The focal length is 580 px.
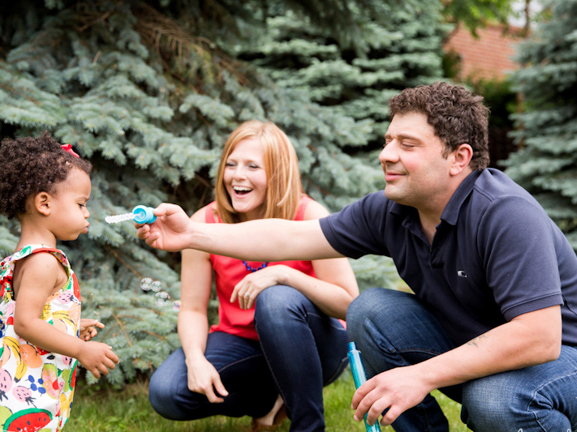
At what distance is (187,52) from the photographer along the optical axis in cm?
347

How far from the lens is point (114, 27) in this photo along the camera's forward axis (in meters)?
3.25

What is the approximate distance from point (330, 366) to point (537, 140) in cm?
562

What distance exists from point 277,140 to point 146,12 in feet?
5.47

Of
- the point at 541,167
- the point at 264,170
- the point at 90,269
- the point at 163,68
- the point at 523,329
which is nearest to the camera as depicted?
the point at 523,329

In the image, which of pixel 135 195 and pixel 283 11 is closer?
pixel 135 195

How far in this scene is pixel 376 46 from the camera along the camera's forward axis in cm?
445

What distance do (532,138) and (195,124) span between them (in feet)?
17.3

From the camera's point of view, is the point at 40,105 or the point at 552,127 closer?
the point at 40,105

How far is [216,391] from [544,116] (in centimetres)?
625

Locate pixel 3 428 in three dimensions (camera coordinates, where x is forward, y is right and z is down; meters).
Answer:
(1.66, -0.83, 0.62)

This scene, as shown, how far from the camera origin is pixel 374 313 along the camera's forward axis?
1.99m

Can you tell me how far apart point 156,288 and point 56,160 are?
1.23 meters

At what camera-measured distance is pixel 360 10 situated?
4.03 metres

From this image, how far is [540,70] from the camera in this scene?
23.6ft

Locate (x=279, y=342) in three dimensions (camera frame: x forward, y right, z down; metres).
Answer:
(2.11, -0.03, 0.46)

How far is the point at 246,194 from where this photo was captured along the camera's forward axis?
2386 mm

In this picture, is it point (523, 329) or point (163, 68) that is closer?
point (523, 329)

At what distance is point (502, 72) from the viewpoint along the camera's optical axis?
12824 mm

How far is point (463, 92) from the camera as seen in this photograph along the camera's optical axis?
6.04 feet

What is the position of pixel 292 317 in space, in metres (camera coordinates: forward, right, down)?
(2.13, 0.01, 0.37)

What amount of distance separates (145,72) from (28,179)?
5.17ft

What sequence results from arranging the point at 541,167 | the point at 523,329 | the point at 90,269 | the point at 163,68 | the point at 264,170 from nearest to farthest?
the point at 523,329 → the point at 264,170 → the point at 90,269 → the point at 163,68 → the point at 541,167
